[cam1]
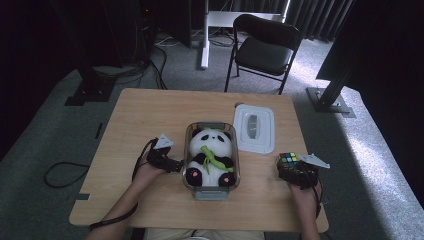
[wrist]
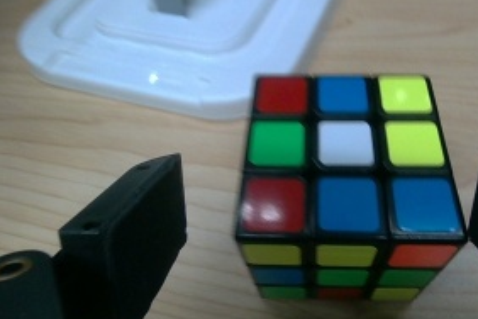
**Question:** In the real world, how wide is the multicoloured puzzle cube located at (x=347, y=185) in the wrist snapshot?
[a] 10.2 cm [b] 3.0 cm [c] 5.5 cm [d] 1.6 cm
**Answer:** [c]

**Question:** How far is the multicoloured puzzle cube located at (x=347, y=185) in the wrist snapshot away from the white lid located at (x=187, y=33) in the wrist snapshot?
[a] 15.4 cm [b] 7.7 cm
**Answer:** [a]

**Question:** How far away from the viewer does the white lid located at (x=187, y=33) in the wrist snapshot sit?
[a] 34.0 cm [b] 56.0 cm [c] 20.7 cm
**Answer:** [c]

